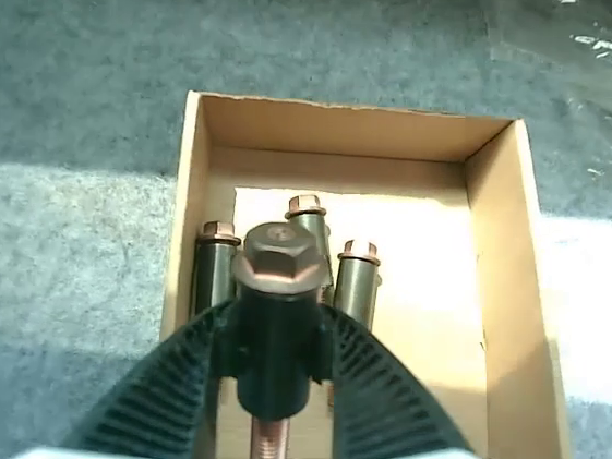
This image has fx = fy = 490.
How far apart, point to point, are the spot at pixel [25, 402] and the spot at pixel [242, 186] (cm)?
13.5 centimeters
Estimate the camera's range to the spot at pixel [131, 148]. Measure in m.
0.249 meters
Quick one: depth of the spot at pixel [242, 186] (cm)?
25.0 centimeters
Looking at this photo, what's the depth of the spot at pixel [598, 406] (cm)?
24.5 centimeters
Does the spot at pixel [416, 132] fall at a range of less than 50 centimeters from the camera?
Yes
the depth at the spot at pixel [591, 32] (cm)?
31.9 centimeters
